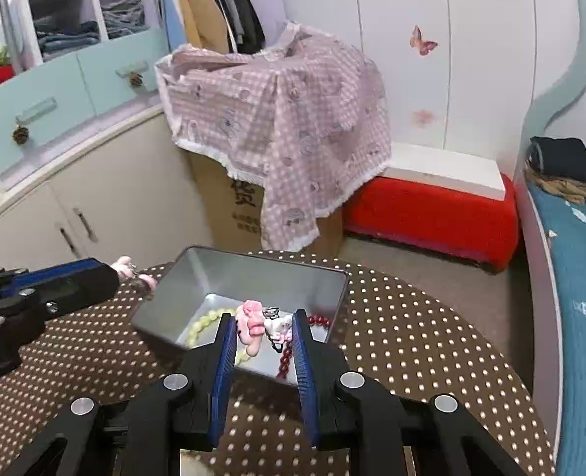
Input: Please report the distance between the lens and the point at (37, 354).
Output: From where the picture was taken, the point at (37, 354) is about 24.6 centimetres away.
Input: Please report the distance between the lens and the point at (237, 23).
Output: From where the picture was taken, the point at (237, 23) is about 108.8 centimetres away.
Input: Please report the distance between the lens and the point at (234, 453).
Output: From where the picture was taken, the point at (234, 453) is about 17.8 centimetres away.
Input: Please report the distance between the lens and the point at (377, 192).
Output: From where the picture was taken, the point at (377, 192) is about 121.8 centimetres away.
